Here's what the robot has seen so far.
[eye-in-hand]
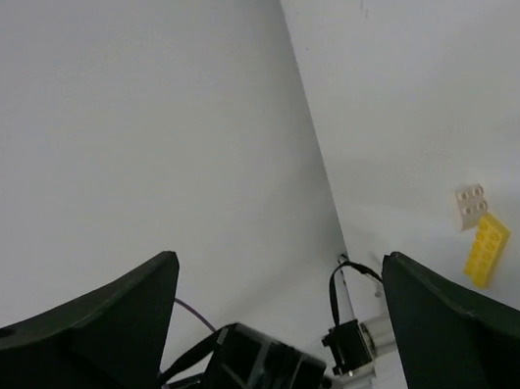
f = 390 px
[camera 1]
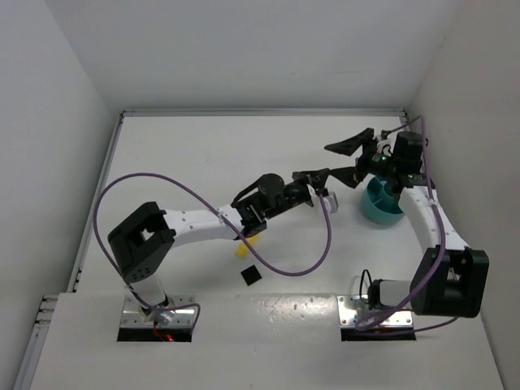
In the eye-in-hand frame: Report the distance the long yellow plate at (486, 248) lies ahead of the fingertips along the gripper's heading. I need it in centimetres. The fingertips would draw level with the long yellow plate at (486, 248) after a forward move of 14.5 cm.
